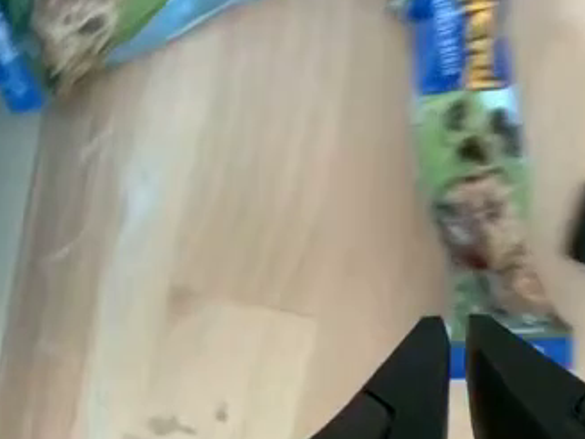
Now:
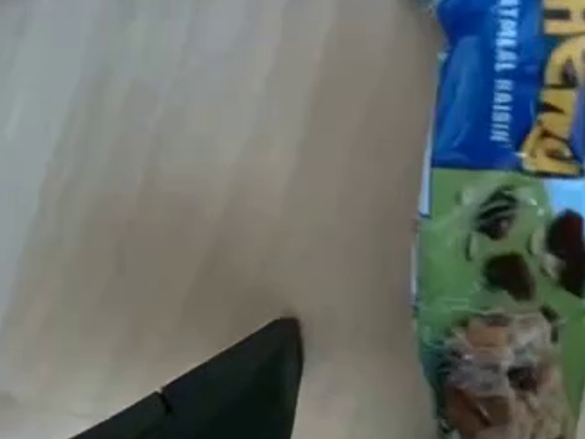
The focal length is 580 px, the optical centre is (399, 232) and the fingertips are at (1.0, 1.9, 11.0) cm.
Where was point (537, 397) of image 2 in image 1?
[502, 221]
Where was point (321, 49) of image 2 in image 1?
[344, 51]
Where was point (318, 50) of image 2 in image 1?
[342, 52]
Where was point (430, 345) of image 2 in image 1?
[431, 197]
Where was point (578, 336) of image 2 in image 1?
[519, 181]
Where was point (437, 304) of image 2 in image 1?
[433, 176]
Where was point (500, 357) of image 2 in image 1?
[475, 202]
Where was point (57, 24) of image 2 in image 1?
[197, 60]
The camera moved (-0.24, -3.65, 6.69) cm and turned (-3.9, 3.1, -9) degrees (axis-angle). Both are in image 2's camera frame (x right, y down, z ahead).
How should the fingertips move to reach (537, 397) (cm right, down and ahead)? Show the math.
In image 1: (502, 221)
Lens distortion: small
Without the rotation = (502, 221) rotated by (3.9, -3.1, 9) degrees = (474, 196)
Parallax in y = 196 - 397 = -201 px
Pixels from centre = 196 - 232 = -36 px
Depth = (focal length * move down - pixels from centre * move ahead) / parallax = (580 * (-3.65) - (-36) * 6.69) / (-201) = (-2117 - (-240.84)) / (-201) = -1876.16 / (-201) = 9.3 cm
Right of the camera = (x - centre x) * depth / focal length = (537 - 399) * 9.3 / 580 = 2.2 cm
Down from the camera = (y - centre y) * depth / focal length = (397 - 232) * 9.3 / 580 = 2.6 cm
From the fingertips = (right, down, depth) - fingertips = (2.2, 2.6, 9.3) - (1.0, 1.9, 11.0) = (1.2, 0.7, -1.7) cm
Would closing now pinch that exact spot? yes
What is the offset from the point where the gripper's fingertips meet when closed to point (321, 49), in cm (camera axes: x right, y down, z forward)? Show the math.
In image 1: (344, 51)
Lens distortion: small
Without the rotation = (344, 51) rotated by (3.9, -3.1, 9) degrees = (344, -3)
Parallax in y = -3 - 49 = -52 px
Pixels from centre = -3 - 232 = -235 px
Depth = (focal length * move down - pixels from centre * move ahead) / parallax = (580 * (-3.65) - (-235) * 6.69) / (-52) = (-2117 - (-1572.15)) / (-52) = -544.85 / (-52) = 10.5 cm
Right of the camera = (x - centre x) * depth / focal length = (321 - 399) * 10.5 / 580 = -1.4 cm
Down from the camera = (y - centre y) * depth / focal length = (49 - 232) * 10.5 / 580 = -3.3 cm
From the fingertips = (right, down, depth) - fingertips = (-1.4, -3.3, 10.5) - (1.0, 1.9, 11.0) = (-2.4, -5.2, -0.5) cm
Would closing now pinch that exact spot? no
